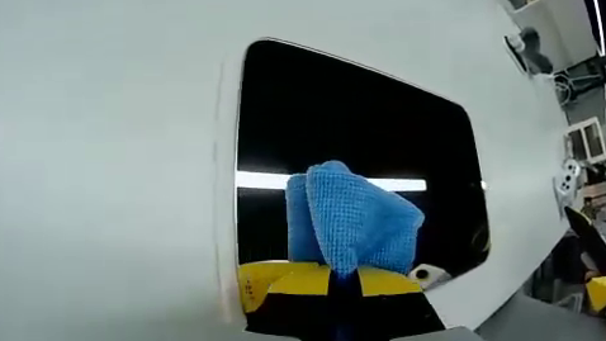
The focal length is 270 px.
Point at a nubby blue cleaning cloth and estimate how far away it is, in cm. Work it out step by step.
Position in the image: (348, 221)
Edges: (327, 264), (372, 184)
Span in pixels = √((372 - 327)² + (264 - 184)²) = 92 px
Actual span ≈ 4.4 cm
Depth = focal length · actual span / span in pixels = 270 · 4.4 / 92 = 12.9 cm
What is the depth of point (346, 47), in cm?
19.2
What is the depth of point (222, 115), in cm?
12.9
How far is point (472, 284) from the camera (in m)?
0.207
